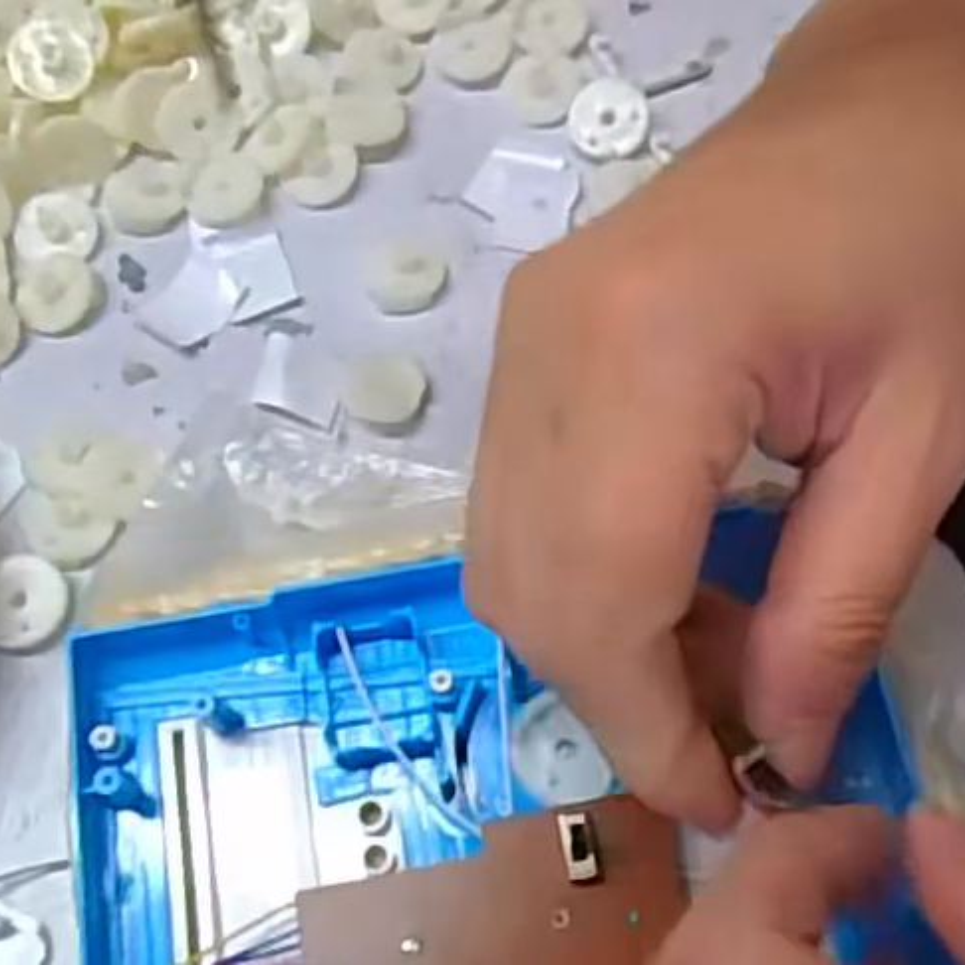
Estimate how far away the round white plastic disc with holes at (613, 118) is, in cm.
35.2
